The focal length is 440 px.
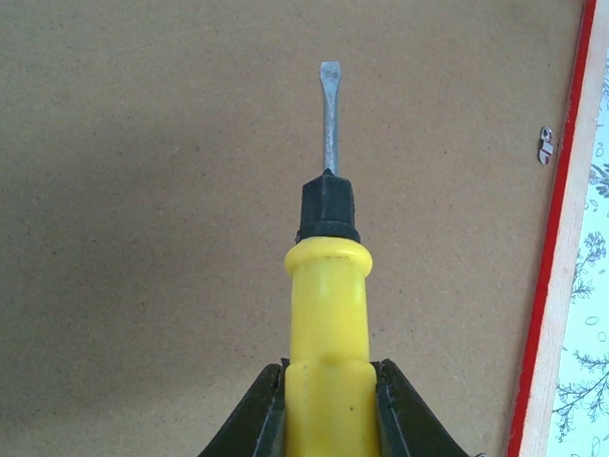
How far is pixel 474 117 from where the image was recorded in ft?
0.73

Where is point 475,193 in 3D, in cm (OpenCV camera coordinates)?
(8.6, -1.7, 21.5)

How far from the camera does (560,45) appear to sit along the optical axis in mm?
261

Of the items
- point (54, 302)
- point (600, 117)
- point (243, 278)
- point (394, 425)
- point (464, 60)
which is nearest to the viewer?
point (394, 425)

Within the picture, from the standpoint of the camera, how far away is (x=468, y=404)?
0.654 ft

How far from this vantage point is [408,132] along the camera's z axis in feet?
0.68

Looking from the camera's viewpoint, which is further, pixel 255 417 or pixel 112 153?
pixel 112 153

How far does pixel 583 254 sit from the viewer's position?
24.8cm

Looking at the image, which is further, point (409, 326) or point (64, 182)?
point (409, 326)

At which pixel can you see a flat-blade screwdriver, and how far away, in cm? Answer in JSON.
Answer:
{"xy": [328, 290], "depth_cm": 8.5}

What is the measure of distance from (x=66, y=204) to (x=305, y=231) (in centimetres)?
11.3

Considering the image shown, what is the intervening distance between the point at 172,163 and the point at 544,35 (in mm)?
235

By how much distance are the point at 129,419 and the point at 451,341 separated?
0.14 meters

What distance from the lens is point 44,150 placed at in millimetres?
166

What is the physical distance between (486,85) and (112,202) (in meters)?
0.20

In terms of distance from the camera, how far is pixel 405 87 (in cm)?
21.2

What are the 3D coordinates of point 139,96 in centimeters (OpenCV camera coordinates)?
(-6.8, -5.4, 18.1)

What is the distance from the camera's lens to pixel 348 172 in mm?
194
